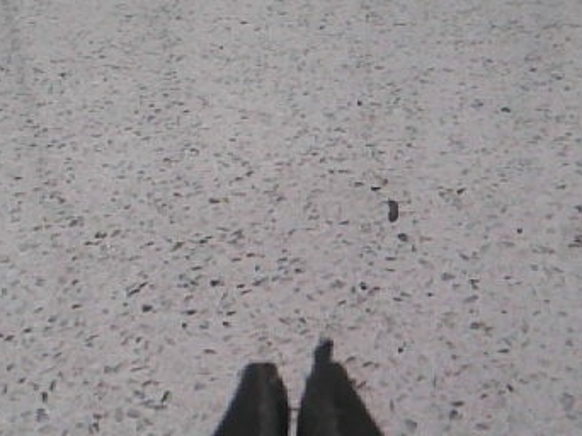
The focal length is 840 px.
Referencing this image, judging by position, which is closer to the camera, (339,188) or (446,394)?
(446,394)

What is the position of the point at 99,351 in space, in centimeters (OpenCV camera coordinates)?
(-4.3, 3.0, 18.9)

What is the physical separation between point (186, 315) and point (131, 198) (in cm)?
5.2

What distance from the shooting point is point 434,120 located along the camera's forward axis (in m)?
0.259

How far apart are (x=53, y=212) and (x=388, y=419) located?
114 millimetres

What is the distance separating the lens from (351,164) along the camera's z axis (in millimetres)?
242

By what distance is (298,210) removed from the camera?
22.6cm

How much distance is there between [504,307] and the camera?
19.2 cm

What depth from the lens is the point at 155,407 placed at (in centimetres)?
17.6

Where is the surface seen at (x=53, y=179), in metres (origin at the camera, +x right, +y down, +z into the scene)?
(-0.069, -0.011, 0.246)

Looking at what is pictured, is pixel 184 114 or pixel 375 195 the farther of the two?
pixel 184 114

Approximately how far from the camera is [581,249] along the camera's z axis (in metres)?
0.206

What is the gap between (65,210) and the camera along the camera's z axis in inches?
9.18

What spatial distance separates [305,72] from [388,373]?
0.461ft

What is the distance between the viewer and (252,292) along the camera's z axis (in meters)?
0.201

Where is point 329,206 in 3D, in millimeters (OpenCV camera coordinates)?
(10, -3, 227)

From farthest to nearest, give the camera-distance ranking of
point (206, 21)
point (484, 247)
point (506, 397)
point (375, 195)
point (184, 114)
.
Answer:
1. point (206, 21)
2. point (184, 114)
3. point (375, 195)
4. point (484, 247)
5. point (506, 397)

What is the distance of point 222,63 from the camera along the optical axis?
0.299m

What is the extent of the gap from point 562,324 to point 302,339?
0.058 meters

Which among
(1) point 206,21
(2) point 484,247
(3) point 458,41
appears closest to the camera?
(2) point 484,247

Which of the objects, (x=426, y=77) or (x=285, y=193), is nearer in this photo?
(x=285, y=193)

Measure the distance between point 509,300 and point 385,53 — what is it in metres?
0.131

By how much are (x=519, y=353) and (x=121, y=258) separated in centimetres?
10.0
